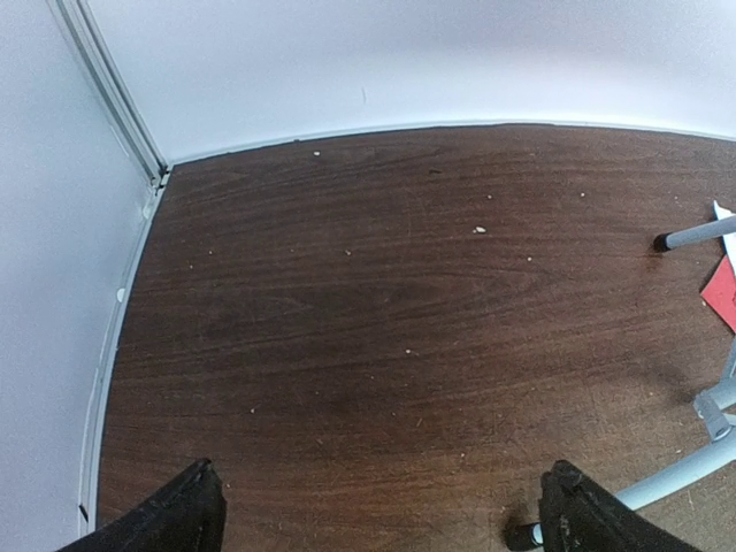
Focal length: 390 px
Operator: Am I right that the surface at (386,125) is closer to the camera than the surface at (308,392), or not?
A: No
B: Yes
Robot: A
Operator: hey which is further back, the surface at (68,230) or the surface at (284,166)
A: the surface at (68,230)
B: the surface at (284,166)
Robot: B
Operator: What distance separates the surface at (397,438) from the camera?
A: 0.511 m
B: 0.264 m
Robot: B
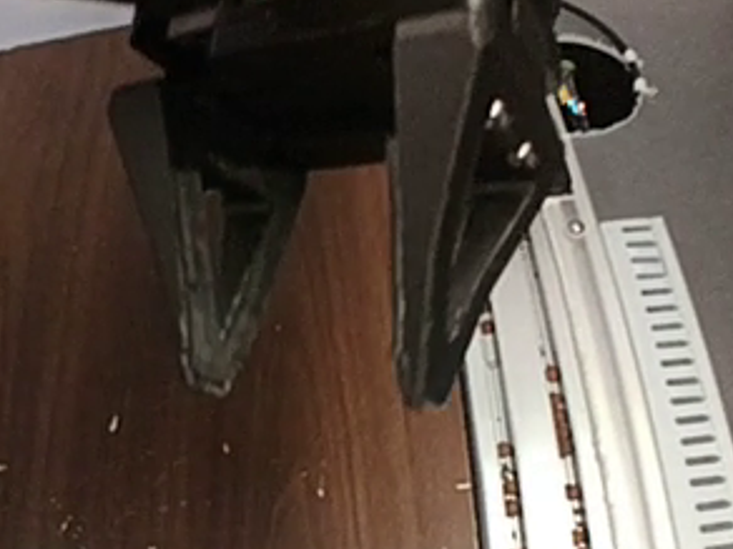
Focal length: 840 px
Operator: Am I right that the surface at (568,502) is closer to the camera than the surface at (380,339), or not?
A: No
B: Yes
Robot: B
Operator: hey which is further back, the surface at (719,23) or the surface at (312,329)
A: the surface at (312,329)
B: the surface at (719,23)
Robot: B
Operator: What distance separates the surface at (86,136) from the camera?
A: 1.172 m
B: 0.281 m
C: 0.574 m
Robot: C
